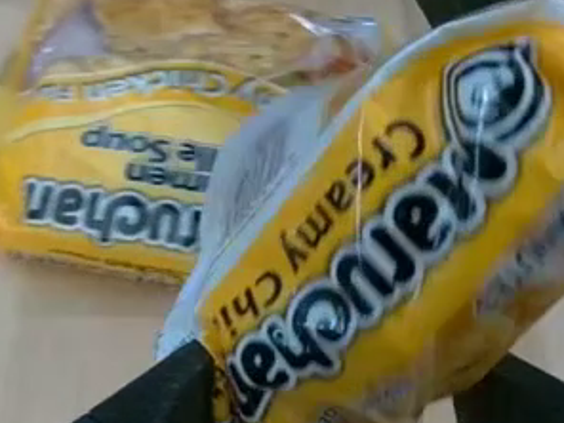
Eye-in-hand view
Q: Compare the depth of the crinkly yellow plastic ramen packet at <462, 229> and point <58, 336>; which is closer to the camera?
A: crinkly yellow plastic ramen packet at <462, 229>
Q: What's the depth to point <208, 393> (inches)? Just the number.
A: 3.5
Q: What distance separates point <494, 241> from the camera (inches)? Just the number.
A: 2.7
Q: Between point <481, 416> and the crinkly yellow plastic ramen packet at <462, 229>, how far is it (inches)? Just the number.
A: 1.4
